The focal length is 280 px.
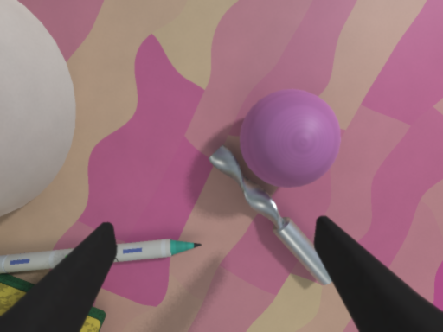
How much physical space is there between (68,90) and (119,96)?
22mm

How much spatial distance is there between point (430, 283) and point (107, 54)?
198 millimetres

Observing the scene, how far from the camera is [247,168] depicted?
0.137m

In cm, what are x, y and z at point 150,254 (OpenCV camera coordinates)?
(-3.3, 4.2, 13.2)

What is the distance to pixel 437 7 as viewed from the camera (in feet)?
0.425

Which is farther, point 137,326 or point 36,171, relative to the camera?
point 137,326

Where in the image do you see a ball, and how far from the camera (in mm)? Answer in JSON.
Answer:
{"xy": [290, 138], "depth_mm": 96}

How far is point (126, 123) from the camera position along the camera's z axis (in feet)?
0.432

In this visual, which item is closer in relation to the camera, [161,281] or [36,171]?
[36,171]

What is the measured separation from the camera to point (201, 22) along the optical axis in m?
0.127

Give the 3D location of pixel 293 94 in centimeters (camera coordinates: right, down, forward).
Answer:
(2.6, -2.6, 10.2)

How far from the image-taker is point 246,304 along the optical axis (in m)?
0.146

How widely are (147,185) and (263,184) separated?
5.7cm

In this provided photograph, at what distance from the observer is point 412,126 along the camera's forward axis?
137 millimetres

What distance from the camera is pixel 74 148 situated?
0.133 m

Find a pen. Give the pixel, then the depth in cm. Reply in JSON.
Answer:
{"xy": [123, 254], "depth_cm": 13.2}

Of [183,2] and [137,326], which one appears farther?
[137,326]

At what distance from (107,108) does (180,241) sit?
0.072 meters

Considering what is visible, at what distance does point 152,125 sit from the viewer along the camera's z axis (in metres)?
0.132
